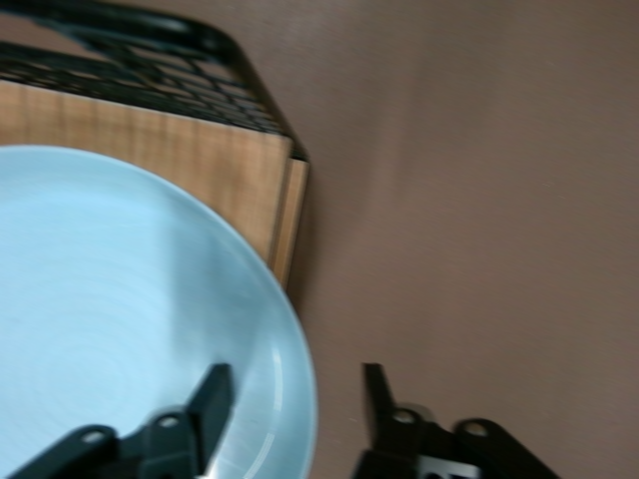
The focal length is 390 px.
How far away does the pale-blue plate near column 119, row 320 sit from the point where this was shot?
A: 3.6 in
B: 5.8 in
B
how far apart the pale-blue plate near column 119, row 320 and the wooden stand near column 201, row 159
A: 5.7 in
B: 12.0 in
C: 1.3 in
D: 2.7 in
D
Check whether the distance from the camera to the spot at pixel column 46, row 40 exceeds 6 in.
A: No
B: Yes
A
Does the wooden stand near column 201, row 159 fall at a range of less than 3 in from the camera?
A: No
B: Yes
A
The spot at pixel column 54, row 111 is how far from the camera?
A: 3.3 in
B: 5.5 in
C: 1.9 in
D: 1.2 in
B
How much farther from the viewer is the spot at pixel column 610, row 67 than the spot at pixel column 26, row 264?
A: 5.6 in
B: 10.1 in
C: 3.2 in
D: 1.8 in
A
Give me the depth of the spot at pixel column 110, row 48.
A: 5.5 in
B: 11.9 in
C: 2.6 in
C
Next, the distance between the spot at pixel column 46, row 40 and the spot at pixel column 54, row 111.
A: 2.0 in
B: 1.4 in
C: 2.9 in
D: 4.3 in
A
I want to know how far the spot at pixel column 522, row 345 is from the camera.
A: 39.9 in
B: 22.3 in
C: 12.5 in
C
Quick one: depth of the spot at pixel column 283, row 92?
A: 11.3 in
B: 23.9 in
A
